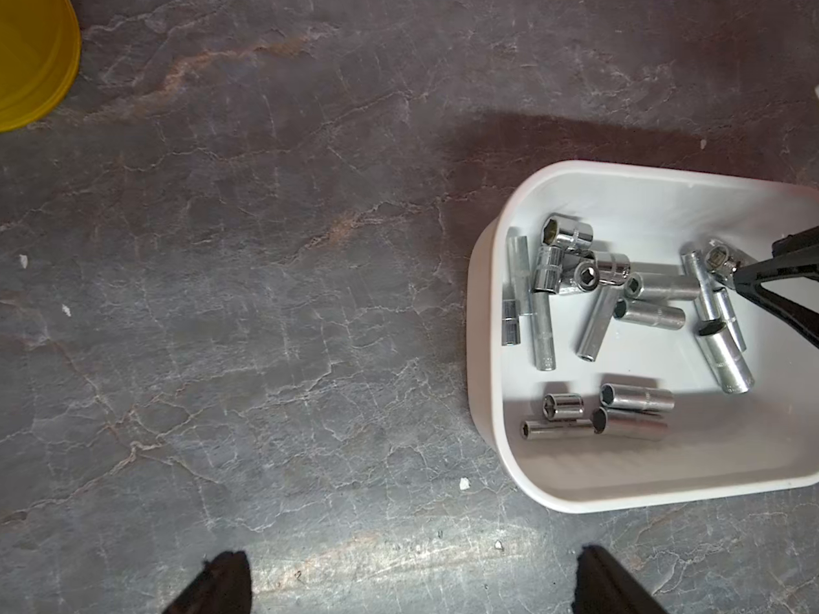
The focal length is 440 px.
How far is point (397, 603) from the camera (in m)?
0.259
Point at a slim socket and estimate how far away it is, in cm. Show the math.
Pixel: (719, 349)
Endpoints: (706, 323), (741, 393)
Span in the image = √((741 - 706)² + (393 - 323)²) = 78 px
Physical span ≈ 5.2 cm
Distance from the camera = focal length · physical span / span in the image = 440 · 5.2 / 78 = 29.3 cm
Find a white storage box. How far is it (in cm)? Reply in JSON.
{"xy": [771, 437], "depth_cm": 29.7}
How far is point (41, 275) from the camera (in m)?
0.217
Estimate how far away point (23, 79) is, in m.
0.195
